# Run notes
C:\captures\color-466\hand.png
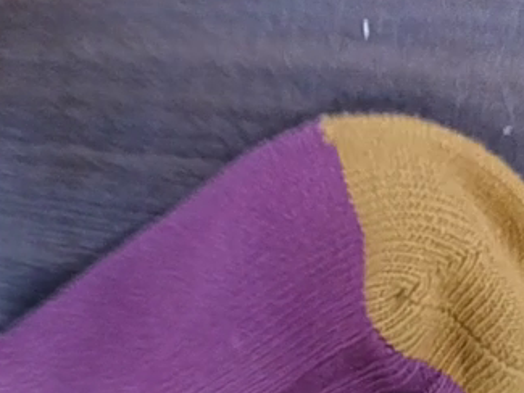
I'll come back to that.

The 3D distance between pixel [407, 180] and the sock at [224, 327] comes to 4.8 cm.
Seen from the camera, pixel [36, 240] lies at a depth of 12.6 cm.
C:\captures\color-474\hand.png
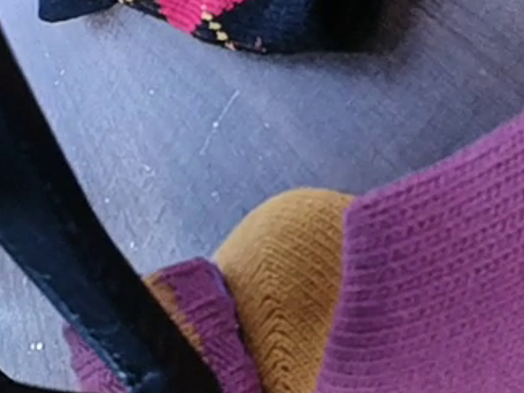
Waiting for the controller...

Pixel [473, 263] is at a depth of 6.5 cm.
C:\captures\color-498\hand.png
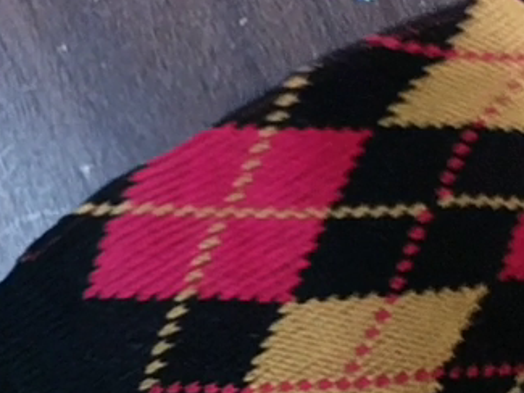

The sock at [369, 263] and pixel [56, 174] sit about 6.2 cm from each other.
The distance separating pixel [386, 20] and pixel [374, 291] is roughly 5.8 cm.
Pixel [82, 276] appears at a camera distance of 9.4 cm.
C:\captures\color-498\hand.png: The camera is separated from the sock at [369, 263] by 9.5 cm.
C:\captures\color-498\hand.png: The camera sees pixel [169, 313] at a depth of 9.3 cm.
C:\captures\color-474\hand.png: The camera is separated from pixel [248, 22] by 11.8 cm.
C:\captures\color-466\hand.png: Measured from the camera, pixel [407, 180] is 10.8 cm away.
